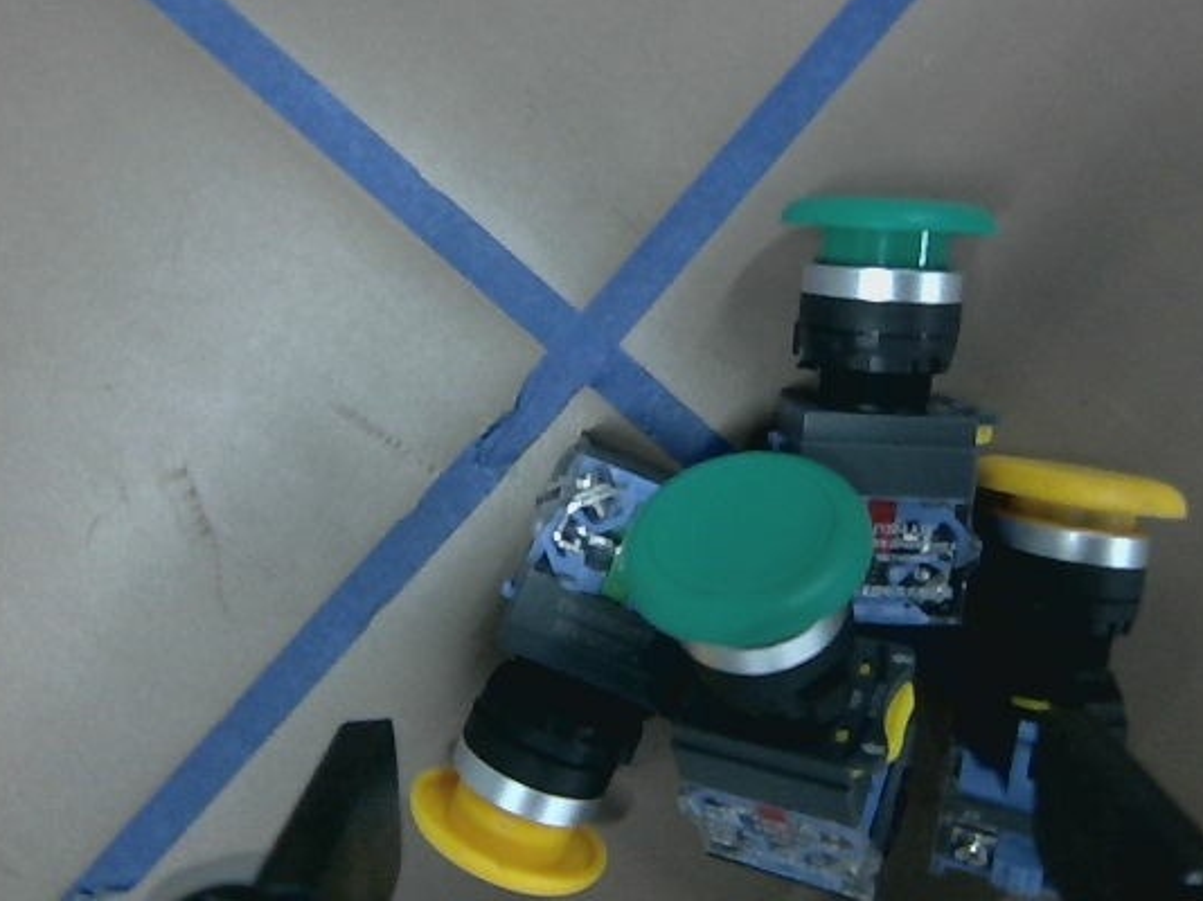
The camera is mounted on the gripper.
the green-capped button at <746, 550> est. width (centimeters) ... 4
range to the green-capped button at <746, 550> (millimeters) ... 160
